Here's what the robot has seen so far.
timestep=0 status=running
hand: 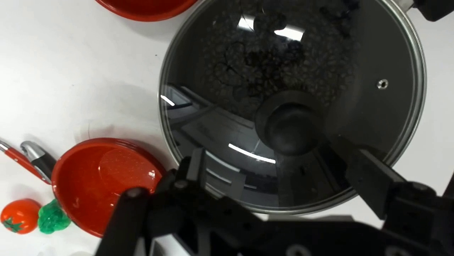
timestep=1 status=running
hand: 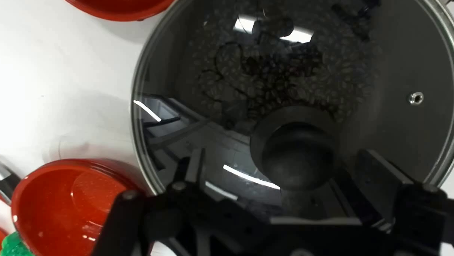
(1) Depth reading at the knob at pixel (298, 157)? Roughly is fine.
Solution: About 16 centimeters from the camera.
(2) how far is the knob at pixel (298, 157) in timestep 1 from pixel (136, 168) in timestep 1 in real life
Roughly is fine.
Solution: About 25 centimeters.
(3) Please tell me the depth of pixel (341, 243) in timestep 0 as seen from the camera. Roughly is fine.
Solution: It's roughly 9 centimeters from the lens.
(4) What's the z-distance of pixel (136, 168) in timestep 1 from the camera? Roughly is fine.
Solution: It's about 35 centimeters away.
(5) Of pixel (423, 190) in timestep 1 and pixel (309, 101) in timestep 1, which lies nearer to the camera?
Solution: Closer: pixel (423, 190) in timestep 1
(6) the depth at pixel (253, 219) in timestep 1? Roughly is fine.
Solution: Pixel (253, 219) in timestep 1 sits about 9 centimeters away.
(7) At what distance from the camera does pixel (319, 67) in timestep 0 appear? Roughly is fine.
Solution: The depth is 29 centimeters.
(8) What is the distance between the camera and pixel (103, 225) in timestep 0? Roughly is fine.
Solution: 39 centimeters.
